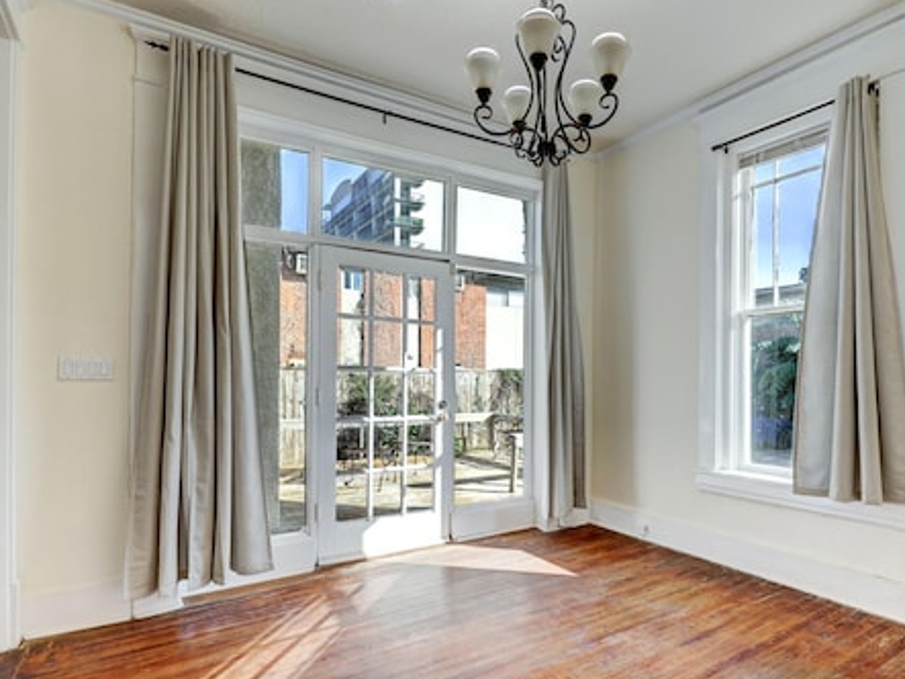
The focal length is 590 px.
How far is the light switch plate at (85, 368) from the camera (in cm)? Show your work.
Endpoints: (57, 368), (113, 368)
Physical span: about 26.9 cm
Span in the image = 113 - 57 = 56 px
Depth = focal length * physical span / span in the image = 590 * 26.9 / 56 = 283.4 cm
